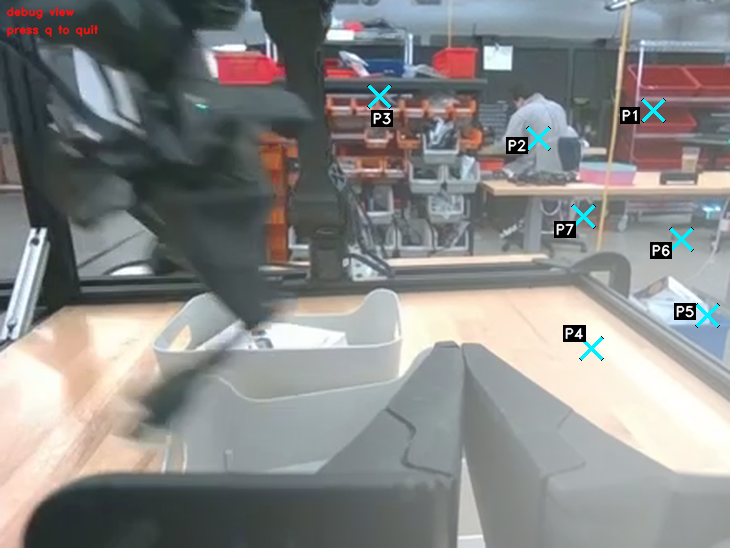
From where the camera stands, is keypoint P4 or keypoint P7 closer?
keypoint P4
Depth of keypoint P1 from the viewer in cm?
374
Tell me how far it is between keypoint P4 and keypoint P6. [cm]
372
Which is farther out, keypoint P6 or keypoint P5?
keypoint P6
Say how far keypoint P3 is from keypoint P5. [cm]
152
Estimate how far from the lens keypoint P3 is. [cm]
209
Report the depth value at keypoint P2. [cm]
324
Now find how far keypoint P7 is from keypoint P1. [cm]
90
